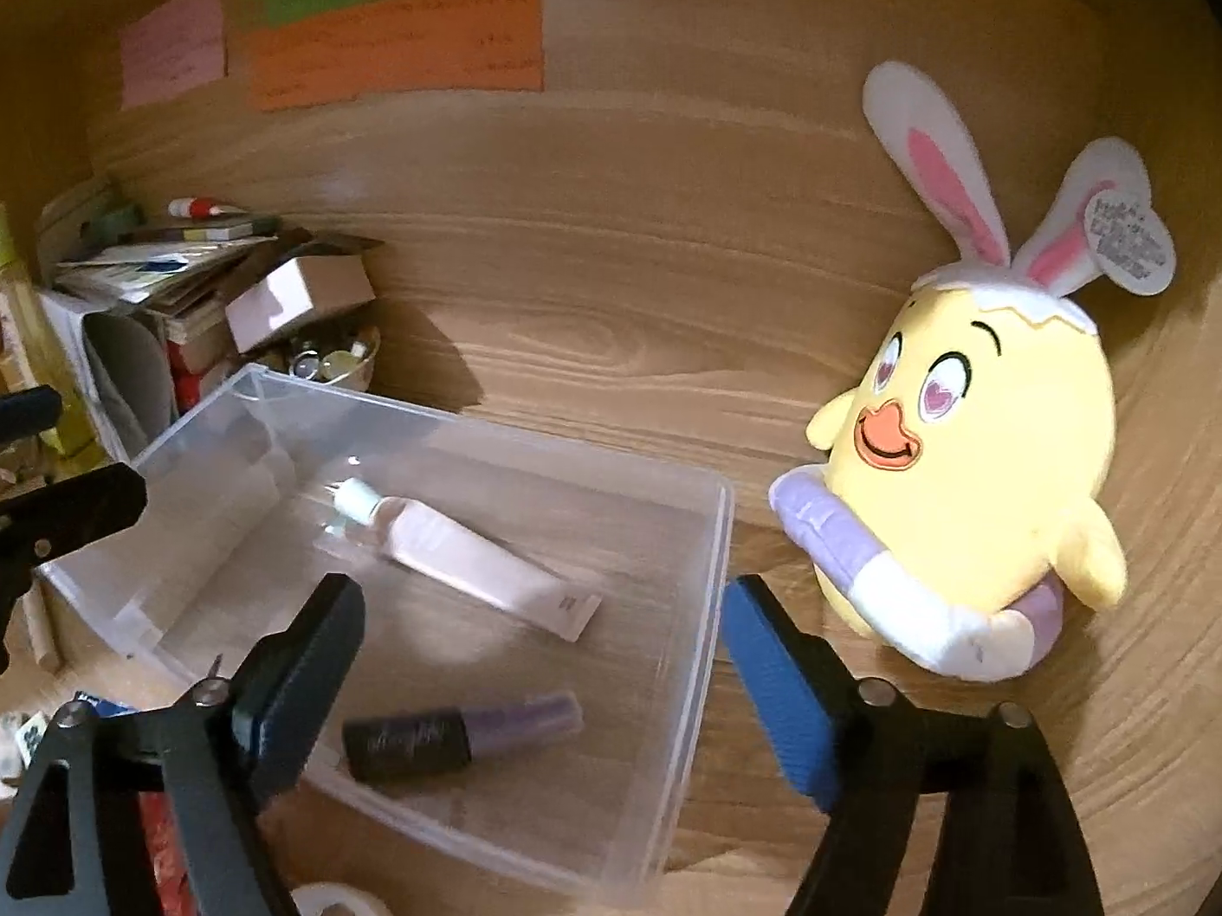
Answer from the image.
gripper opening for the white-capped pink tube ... 3.0 cm
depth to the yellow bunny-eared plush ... 14.7 cm
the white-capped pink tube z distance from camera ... 25.4 cm
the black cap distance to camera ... 16.9 cm
